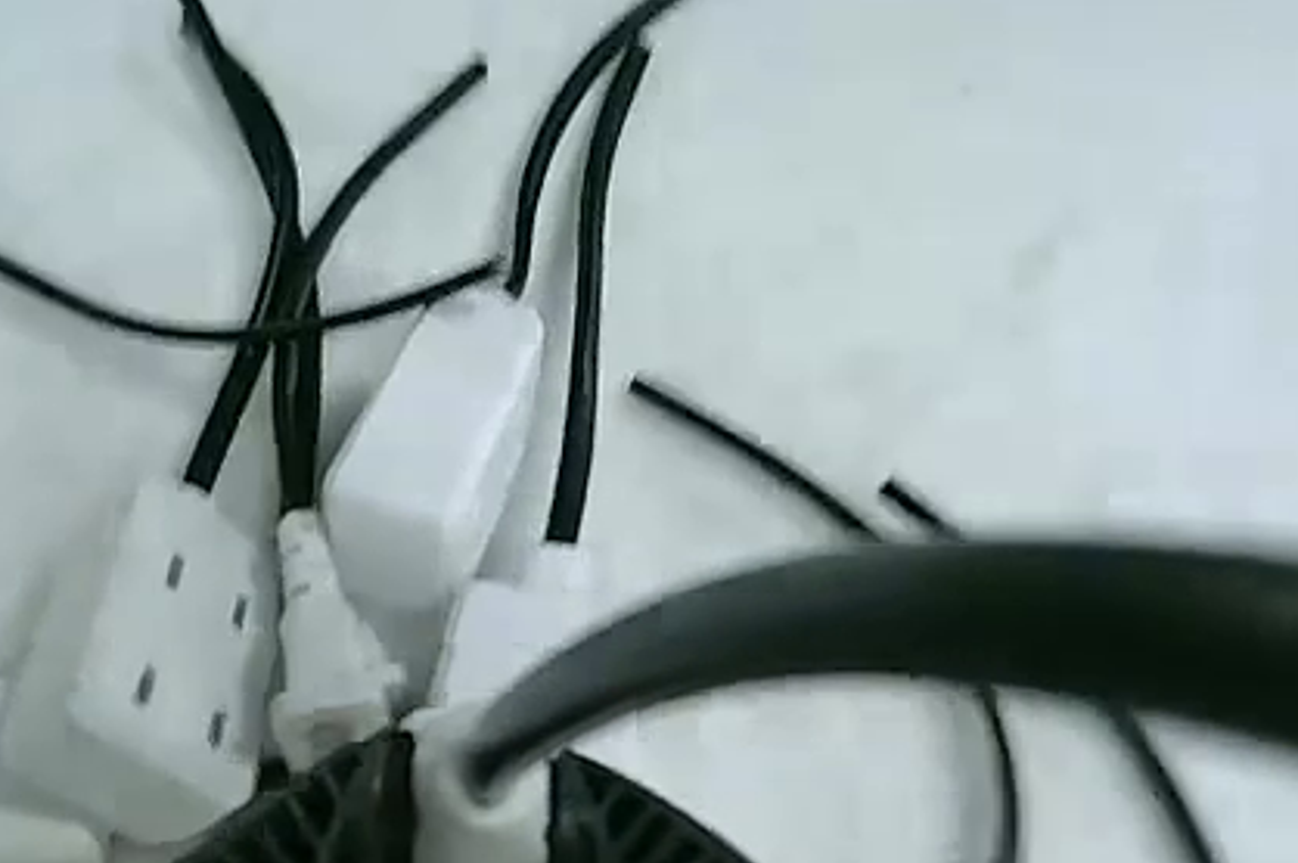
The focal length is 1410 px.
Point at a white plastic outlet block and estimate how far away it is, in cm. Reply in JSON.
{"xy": [426, 467], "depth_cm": 21.7}
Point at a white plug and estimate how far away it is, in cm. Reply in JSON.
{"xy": [135, 703], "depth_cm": 19.7}
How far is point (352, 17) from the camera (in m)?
0.31
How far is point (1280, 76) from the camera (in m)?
0.28
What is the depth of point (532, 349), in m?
0.23
